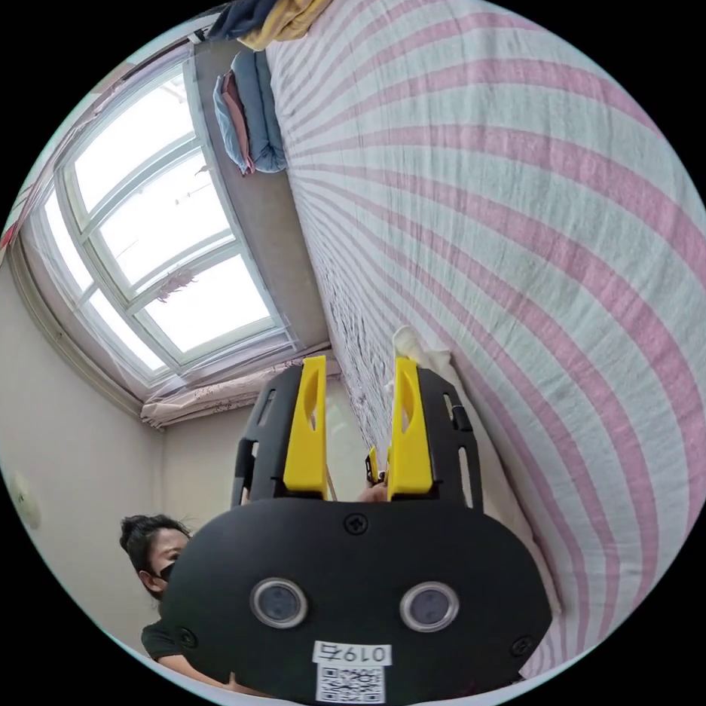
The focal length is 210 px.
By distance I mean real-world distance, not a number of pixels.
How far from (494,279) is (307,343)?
2103mm

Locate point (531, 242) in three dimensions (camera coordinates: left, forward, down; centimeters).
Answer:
(-8.1, 6.8, -5.1)

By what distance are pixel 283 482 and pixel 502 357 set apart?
0.447 ft

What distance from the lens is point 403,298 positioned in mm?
230

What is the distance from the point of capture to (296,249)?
140.9 centimetres

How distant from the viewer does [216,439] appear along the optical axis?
1800 millimetres

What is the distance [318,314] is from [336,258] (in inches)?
56.12

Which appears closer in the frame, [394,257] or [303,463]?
[303,463]

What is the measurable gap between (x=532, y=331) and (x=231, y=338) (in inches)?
97.67

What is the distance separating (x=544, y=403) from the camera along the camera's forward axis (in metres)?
0.086

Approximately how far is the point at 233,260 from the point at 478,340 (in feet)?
6.205

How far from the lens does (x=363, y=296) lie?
0.387 meters

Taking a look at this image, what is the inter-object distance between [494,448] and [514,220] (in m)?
0.160

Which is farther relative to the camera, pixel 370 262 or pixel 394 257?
pixel 370 262

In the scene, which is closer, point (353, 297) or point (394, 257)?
point (394, 257)

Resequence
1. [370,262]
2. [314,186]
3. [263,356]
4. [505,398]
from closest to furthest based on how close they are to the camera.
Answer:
[505,398], [370,262], [314,186], [263,356]

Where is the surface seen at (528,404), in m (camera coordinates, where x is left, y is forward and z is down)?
(-0.107, 0.099, 0.030)

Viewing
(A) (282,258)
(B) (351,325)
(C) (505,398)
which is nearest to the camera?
(C) (505,398)

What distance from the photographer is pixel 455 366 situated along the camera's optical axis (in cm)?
17.3

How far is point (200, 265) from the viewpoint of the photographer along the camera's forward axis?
1374 millimetres

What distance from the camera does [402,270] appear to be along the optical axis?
0.683 ft

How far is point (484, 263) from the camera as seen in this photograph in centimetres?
10.3

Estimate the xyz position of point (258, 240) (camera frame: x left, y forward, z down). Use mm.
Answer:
(667, 1294, -795)
